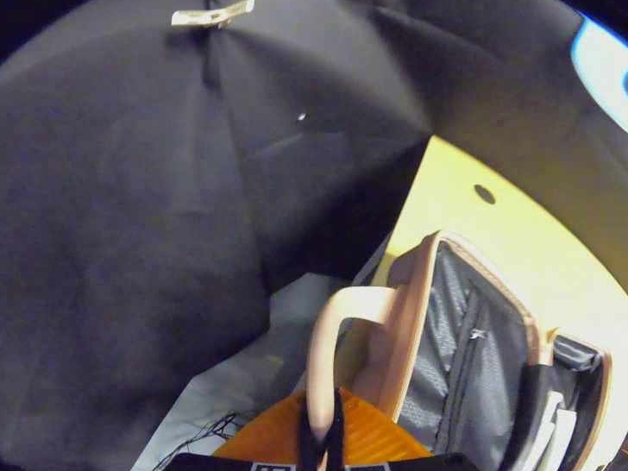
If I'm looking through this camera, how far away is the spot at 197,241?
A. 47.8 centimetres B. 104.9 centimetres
A
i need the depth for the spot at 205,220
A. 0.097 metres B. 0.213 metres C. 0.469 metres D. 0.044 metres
C
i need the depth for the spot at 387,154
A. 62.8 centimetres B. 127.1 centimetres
A
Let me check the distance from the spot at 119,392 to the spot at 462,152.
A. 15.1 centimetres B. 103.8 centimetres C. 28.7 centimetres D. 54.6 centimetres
B
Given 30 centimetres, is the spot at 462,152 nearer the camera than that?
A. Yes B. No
B
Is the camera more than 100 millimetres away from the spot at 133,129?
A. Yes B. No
A
